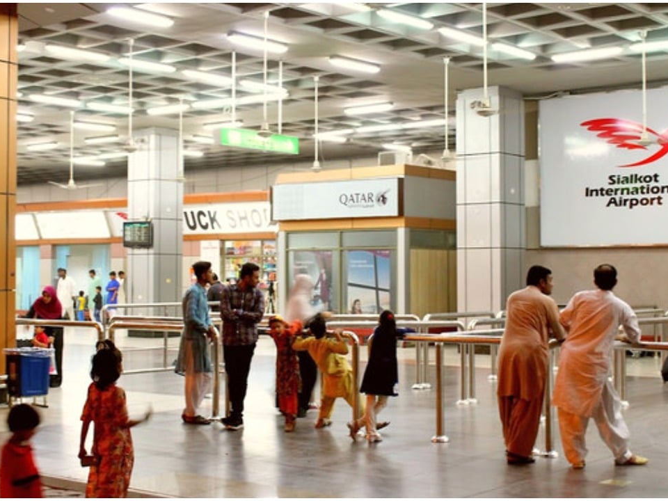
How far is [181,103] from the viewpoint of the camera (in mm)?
23427

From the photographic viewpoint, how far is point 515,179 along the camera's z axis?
21.1m

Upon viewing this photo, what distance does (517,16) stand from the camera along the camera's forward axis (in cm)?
1591

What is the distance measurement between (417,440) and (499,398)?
1.37 metres

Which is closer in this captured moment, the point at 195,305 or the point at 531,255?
the point at 195,305

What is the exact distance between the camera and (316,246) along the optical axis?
24.2 metres

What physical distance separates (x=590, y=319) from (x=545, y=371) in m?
0.56

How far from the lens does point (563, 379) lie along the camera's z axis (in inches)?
324

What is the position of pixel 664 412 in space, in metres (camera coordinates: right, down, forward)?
(3.56, 1.74, 11.64)

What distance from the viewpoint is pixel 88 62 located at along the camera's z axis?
743 inches

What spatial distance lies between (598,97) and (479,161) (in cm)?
254

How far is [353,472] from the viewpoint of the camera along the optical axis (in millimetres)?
8188

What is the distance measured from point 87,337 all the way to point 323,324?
54.5 ft

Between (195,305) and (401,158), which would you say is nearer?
(195,305)

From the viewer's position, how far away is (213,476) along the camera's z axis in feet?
26.2

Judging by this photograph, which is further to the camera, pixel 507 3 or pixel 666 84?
pixel 666 84

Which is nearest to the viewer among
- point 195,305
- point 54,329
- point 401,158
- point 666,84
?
point 195,305

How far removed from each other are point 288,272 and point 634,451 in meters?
15.9

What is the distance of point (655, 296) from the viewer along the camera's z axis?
19.9m

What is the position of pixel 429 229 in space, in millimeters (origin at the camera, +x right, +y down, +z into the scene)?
(2066, -459, 23335)

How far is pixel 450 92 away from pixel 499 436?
13.1 metres

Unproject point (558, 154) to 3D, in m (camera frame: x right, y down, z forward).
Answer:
(4.34, -1.87, 20.92)

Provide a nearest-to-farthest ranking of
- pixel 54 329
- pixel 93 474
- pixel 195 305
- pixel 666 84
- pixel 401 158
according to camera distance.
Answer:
pixel 93 474
pixel 195 305
pixel 54 329
pixel 666 84
pixel 401 158
